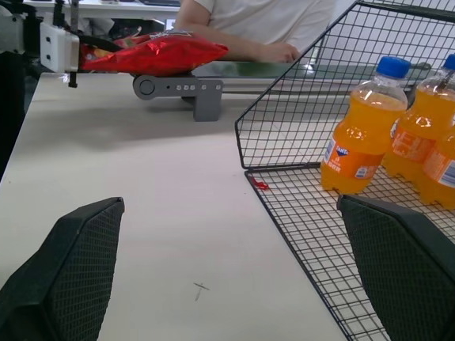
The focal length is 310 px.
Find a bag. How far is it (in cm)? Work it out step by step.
Pixel: (158, 55)
Edge pixels: (83, 61), (227, 48)
Size in pixels = sqrt((227 - 83)**2 + (61 - 48)**2) = 145 px
Physical size ~ 21.9 cm
Distance from the camera = focal length * physical size / size in pixels = 310 * 21.9 / 145 = 46.8 cm
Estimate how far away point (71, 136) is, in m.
0.437
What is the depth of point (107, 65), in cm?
41.8
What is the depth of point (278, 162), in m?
0.438
